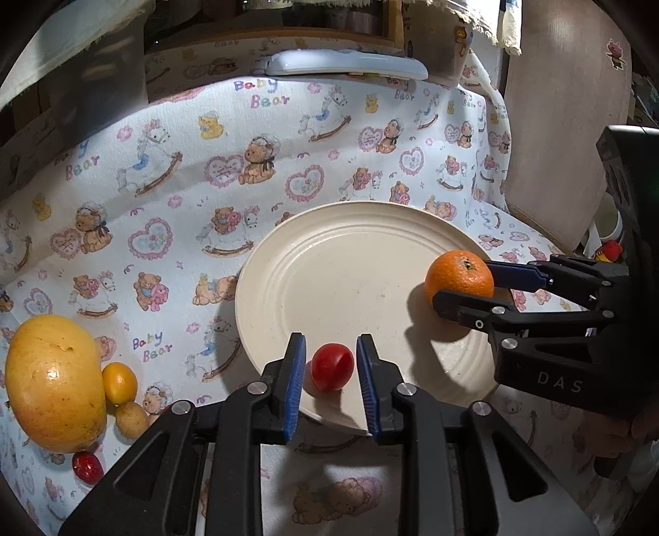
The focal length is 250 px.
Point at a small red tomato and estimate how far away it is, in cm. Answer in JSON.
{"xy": [332, 367], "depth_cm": 12.7}
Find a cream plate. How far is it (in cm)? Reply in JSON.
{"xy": [313, 219], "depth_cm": 21.6}
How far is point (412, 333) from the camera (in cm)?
16.1
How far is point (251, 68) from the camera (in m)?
0.177
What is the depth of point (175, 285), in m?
0.179
